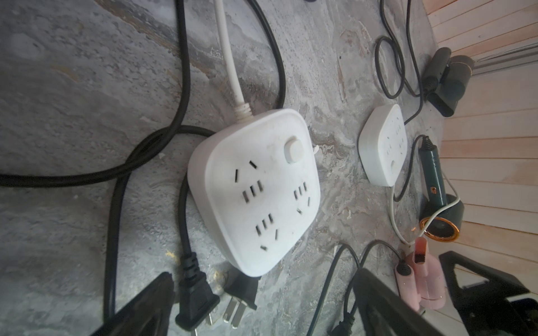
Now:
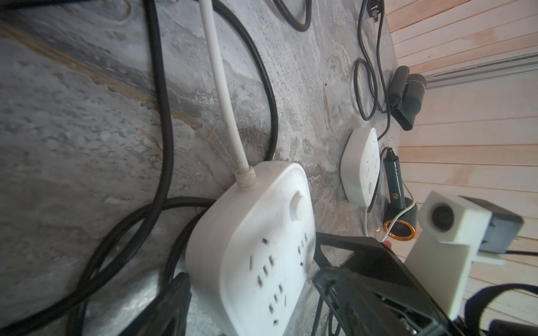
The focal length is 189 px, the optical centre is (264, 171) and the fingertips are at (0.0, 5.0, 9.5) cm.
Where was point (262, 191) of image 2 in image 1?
[252, 121]
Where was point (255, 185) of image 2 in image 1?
[248, 117]
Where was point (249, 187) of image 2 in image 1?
[243, 119]
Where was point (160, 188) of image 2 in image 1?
[178, 113]
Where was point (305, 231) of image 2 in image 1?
[304, 179]
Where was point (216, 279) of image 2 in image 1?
[203, 172]
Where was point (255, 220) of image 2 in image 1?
[243, 141]
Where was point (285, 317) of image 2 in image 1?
[276, 249]
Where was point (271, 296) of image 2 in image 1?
[258, 219]
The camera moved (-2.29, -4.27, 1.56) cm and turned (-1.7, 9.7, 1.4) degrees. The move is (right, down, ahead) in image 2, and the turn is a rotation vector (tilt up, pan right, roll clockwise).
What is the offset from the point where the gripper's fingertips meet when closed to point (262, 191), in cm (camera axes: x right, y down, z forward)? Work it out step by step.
Match in image 1: (252, 121)
Lens distortion: small
With the camera's turn undone = (252, 121) rotated by (1.7, -9.7, -1.4) degrees = (218, 114)
Shift in y = 114 - 191 = -77 px
Pixels from centre = 114 - 171 = -57 px
Depth = (focal length * move down - pixels from centre * move ahead) / shift = (189 * (-4.27) - (-57) * 1.56) / (-77) = (-807.03 - (-88.92)) / (-77) = -718.11 / (-77) = 9.3 cm
Right of the camera = (x - centre x) * depth / focal length = (262 - 264) * 9.3 / 189 = -0.1 cm
Down from the camera = (y - centre y) * depth / focal length = (191 - 171) * 9.3 / 189 = 1.0 cm
Offset = (right, down, depth) - fingertips = (-0.1, 1.0, 9.3) - (0.0, 5.0, 9.5) = (-0.1, -4.0, -0.2) cm
Between the fingers? no
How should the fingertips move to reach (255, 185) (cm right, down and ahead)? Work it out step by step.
Match in image 1: (248, 117)
Lens distortion: small
With the camera's turn undone = (248, 117) rotated by (1.7, -9.7, -1.4) degrees = (213, 110)
Shift in y = 110 - 185 = -75 px
Pixels from centre = 110 - 171 = -61 px
Depth = (focal length * move down - pixels from centre * move ahead) / shift = (189 * (-4.27) - (-61) * 1.56) / (-75) = (-807.03 - (-95.16)) / (-75) = -711.87 / (-75) = 9.5 cm
Right of the camera = (x - centre x) * depth / focal length = (255 - 264) * 9.5 / 189 = -0.5 cm
Down from the camera = (y - centre y) * depth / focal length = (185 - 171) * 9.5 / 189 = 0.7 cm
Offset = (right, down, depth) - fingertips = (-0.5, 0.7, 9.5) - (0.0, 5.0, 9.5) = (-0.5, -4.3, 0.0) cm
Between the fingers? no
